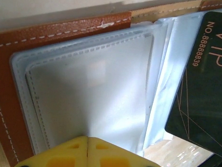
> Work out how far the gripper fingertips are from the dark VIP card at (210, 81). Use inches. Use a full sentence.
The gap between the jaw tips and the dark VIP card at (210, 81) is about 3 in.
